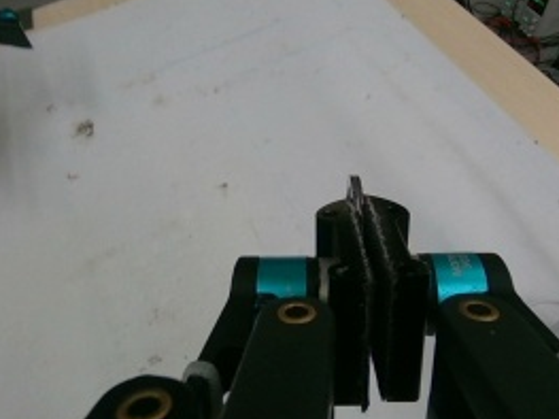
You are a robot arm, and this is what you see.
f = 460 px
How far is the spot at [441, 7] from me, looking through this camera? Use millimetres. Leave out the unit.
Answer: 496
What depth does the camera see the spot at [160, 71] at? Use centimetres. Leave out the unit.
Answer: 47.5
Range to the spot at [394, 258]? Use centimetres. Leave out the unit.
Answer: 8.1
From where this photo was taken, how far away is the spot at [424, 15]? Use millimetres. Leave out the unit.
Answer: 488
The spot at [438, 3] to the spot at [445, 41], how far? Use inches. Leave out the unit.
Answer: 2.7
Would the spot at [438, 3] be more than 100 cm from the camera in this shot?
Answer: no
